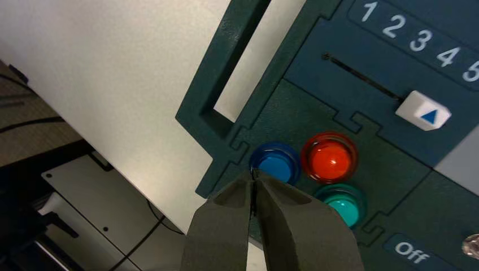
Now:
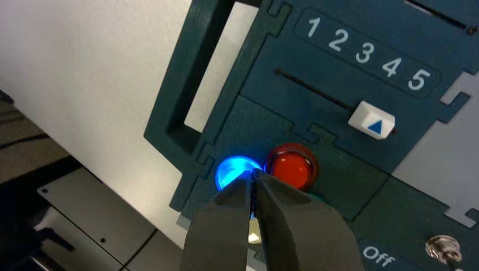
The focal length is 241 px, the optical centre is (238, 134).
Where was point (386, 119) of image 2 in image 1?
[441, 109]
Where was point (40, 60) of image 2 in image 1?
[59, 38]
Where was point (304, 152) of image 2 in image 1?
[345, 141]
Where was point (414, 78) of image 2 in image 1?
[470, 69]
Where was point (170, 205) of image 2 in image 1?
[196, 191]
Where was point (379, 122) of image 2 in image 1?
[434, 111]
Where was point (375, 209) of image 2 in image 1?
[414, 204]
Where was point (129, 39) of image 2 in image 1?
[154, 21]
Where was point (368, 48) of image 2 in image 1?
[425, 36]
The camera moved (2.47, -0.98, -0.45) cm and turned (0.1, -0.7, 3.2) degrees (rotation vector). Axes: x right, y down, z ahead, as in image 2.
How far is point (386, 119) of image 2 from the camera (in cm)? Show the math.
Match in image 1: (441, 109)
Lens distortion: small
Corrected for the turn = (441, 109) rotated by (-0.1, 0.7, -3.2) degrees = (444, 98)
Disparity in x = 444 - 386 = 58 px
Pixels from centre = 444 - 238 = 206 px
Depth = (focal length * move right - pixels from centre * move ahead) / disparity = (241 * 2.47 - 206 * (-0.45)) / 58 = (595.27 - (-92.7)) / 58 = 687.97 / 58 = 11.9 cm
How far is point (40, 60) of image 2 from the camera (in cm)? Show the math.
Match in image 1: (59, 38)
Lens distortion: small
Corrected for the turn = (59, 38) rotated by (-0.1, 0.7, -3.2) degrees = (59, 49)
Disparity in x = 59 - 40 = 19 px
Pixels from centre = 59 - 238 = -179 px
Depth = (focal length * move right - pixels from centre * move ahead) / disparity = (241 * 2.47 - (-179) * (-0.45)) / 19 = (595.27 - 80.55) / 19 = 514.72 / 19 = 27.1 cm
